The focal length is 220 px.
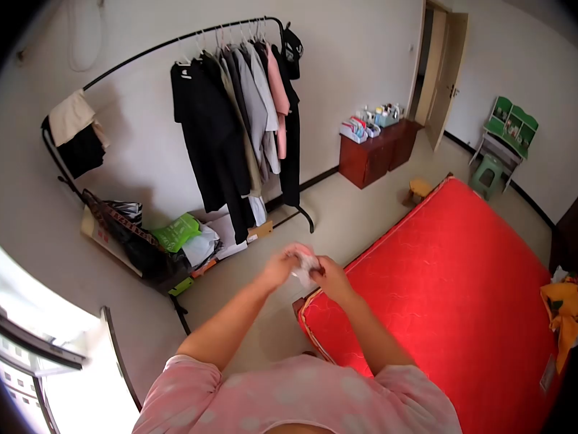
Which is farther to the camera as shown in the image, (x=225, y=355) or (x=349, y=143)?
(x=349, y=143)

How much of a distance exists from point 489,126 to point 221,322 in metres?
3.276

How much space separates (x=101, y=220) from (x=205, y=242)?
0.689m

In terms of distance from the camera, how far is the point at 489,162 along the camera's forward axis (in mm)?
1690

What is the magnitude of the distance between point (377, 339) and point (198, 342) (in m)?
0.364

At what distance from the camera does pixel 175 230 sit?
4.504ft

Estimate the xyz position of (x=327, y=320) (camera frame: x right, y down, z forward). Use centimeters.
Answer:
(19.6, 53.7, 105.5)

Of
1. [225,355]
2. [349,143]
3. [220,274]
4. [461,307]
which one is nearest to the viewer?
[225,355]

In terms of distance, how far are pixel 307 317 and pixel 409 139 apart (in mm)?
2269

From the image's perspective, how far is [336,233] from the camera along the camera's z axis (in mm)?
1826

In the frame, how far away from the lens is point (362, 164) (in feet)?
6.209

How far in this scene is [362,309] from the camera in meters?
0.430

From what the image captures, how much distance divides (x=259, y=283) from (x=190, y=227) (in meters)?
1.054

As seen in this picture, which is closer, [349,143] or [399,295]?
[399,295]

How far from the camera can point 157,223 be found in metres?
1.371

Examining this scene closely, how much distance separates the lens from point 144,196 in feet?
3.815

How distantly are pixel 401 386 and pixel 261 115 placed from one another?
0.953 metres

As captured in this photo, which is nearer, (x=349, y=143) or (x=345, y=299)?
(x=345, y=299)

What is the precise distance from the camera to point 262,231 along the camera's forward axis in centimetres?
161.3

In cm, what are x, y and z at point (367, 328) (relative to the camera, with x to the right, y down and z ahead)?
(16.6, 23.9, 41.4)

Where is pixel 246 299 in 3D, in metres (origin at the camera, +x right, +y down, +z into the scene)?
(-0.079, 0.151, 0.386)

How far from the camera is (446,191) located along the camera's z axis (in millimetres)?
1457

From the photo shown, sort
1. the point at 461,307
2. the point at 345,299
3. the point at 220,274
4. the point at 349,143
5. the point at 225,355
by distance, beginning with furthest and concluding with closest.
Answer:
the point at 349,143, the point at 220,274, the point at 461,307, the point at 345,299, the point at 225,355
